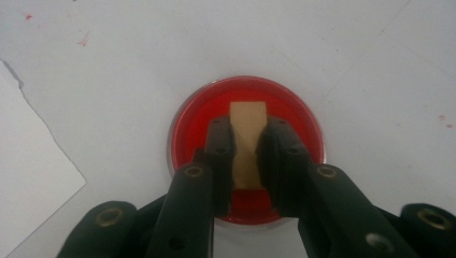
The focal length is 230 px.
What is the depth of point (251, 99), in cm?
12.6
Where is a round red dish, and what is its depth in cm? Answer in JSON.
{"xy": [188, 129], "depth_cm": 11.9}
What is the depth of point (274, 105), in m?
0.125
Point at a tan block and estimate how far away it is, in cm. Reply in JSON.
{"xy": [247, 141], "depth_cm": 9.3}
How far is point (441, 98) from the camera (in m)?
0.146
